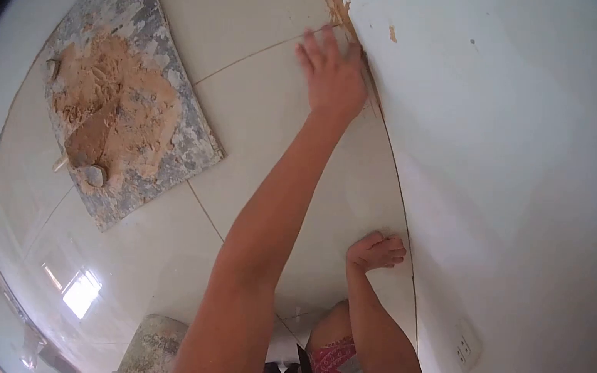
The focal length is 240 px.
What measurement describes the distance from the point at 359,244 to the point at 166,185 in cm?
41.8

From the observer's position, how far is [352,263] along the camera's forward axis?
0.474 meters

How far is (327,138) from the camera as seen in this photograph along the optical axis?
0.312m

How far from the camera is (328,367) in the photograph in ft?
1.283

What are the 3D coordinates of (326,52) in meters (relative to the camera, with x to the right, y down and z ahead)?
(0.039, -0.205, 0.318)

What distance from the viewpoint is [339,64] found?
1.034 ft

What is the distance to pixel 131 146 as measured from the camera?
39.1 cm

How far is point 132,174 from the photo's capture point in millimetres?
413

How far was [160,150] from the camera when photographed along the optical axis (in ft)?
1.318

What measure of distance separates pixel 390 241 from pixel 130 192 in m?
0.574

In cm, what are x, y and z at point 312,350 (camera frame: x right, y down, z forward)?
(2.9, 38.0, 45.9)

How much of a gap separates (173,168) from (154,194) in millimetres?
78

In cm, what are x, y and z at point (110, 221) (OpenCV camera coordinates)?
(-47.1, 7.2, 45.0)

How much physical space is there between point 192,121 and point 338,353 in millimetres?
546

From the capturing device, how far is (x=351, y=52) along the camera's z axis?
0.329 metres

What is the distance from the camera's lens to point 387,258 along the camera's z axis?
1.537ft
